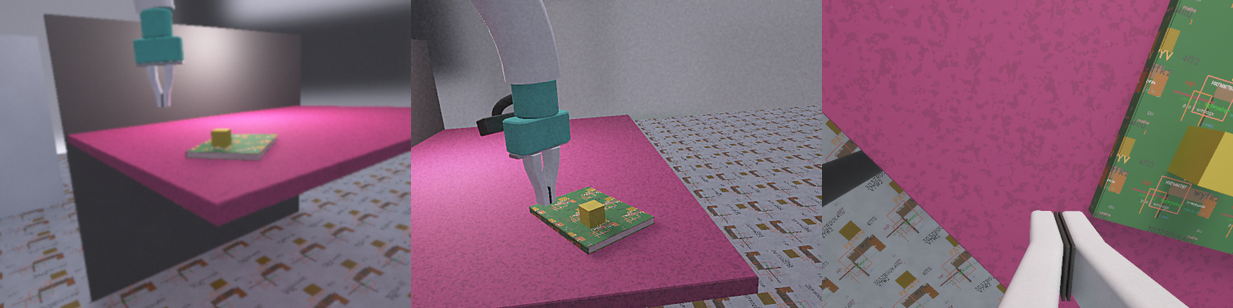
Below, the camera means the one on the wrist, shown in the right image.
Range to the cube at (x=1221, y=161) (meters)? Around 0.173 m
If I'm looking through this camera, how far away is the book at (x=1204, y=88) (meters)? Around 0.198 m
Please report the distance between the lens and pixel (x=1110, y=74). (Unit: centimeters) Around 20.5 cm
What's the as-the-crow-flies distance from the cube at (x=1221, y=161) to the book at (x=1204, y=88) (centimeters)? Around 5.4 cm
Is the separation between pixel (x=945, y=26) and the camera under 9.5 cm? No
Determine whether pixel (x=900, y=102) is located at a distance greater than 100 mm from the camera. Yes
